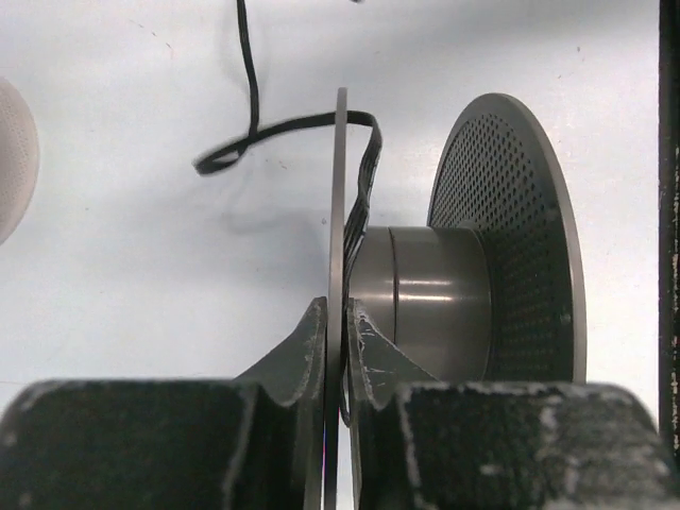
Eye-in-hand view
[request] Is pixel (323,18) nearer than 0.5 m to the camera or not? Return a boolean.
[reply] true
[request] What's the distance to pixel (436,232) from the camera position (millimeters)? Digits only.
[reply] 202
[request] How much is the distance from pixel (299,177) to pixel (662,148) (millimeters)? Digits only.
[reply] 275
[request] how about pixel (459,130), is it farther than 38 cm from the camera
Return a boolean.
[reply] false
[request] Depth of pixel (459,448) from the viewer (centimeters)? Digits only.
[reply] 3
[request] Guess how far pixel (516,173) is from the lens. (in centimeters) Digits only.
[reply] 15
